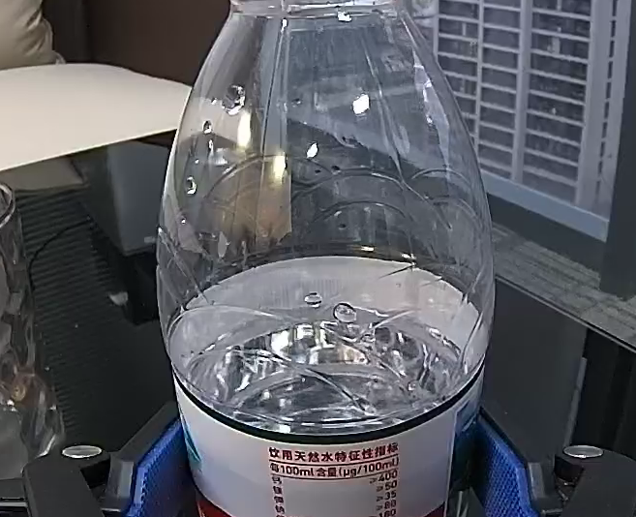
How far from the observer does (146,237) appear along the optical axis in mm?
414

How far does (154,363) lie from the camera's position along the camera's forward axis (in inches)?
11.99

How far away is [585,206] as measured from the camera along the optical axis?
1276 mm

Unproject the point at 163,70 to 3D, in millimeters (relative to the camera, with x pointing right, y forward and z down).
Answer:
(-234, 1058, -282)

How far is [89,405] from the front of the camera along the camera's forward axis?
281mm

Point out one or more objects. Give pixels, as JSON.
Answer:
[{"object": "clear plastic water bottle", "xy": [326, 269]}]

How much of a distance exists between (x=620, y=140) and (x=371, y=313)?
1136 mm

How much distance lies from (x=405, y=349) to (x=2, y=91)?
102.2 centimetres

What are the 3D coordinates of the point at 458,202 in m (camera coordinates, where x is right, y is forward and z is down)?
(0.022, 0.114, -0.009)

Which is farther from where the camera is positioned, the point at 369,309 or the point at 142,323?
the point at 142,323

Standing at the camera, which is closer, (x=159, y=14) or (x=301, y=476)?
(x=301, y=476)

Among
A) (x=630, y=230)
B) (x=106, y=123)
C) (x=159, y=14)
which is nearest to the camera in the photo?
(x=106, y=123)

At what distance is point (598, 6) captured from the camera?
43.29 inches

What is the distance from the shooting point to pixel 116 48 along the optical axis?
1222mm

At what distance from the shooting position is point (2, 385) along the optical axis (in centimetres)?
19.4

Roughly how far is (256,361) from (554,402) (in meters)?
0.191

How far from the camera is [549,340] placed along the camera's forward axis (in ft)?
1.007

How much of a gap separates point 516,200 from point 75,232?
1137 mm
